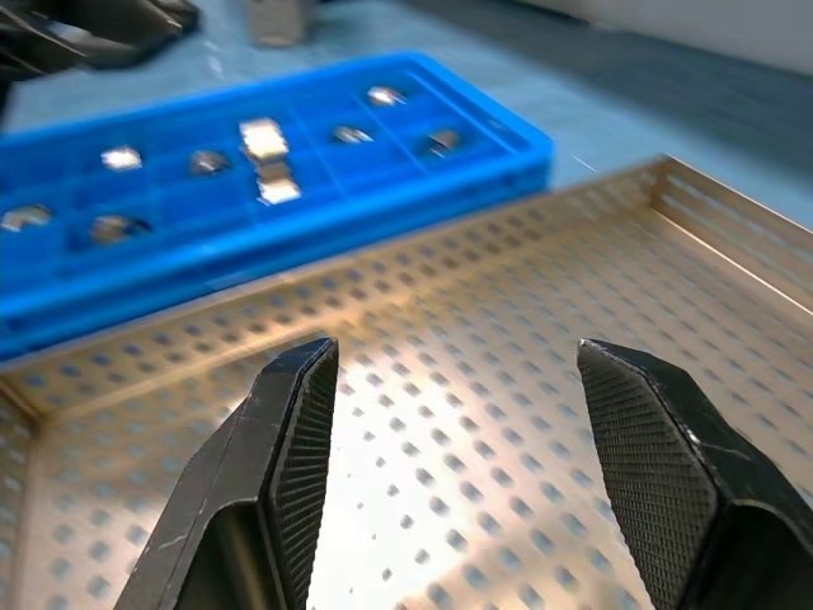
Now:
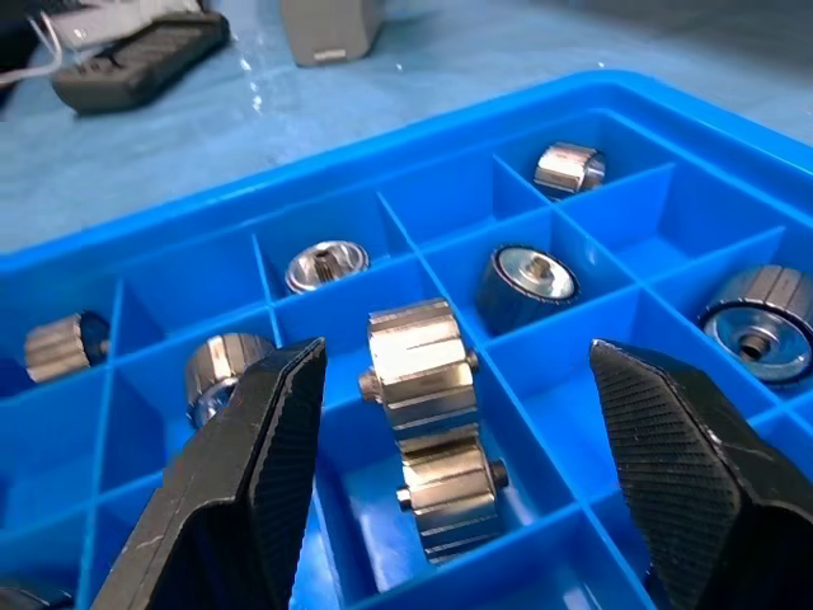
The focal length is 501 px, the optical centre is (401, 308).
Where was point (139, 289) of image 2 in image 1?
[159, 139]
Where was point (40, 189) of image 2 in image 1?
[70, 111]
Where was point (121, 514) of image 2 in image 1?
[162, 199]
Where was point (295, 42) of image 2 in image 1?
[250, 29]
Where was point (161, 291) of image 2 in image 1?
[170, 142]
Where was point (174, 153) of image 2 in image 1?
[164, 94]
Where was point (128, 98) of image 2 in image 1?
[127, 59]
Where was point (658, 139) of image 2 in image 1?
[425, 84]
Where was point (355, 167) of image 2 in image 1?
[273, 88]
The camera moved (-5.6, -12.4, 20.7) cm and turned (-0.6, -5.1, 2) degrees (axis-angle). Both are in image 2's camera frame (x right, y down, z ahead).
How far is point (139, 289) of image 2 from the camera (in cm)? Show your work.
Same point in image 1: (159, 139)
Lens distortion: small
With the camera's turn undone = (159, 139) rotated by (0.6, 5.1, -2) degrees = (206, 147)
Parallax in y = 147 - 289 = -142 px
Pixels from centre = 147 - 308 = -161 px
Depth = (focal length * move down - pixels from centre * move ahead) / parallax = (501 * (-12.4) - (-161) * 20.7) / (-142) = (-6212.4 - (-3332.7)) / (-142) = -2879.7 / (-142) = 20.3 cm
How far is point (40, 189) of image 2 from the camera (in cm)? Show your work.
Same point in image 1: (70, 111)
Lens distortion: small
With the camera's turn undone = (70, 111) rotated by (0.6, 5.1, -2) degrees = (123, 126)
Parallax in x = 123 - 40 = 83 px
Pixels from centre = 123 - 401 = -278 px
Depth = (focal length * move right - pixels from centre * move ahead) / parallax = (501 * (-5.6) - (-278) * 20.7) / 83 = (-2805.6 - (-5754.6)) / 83 = 2949 / 83 = 35.5 cm
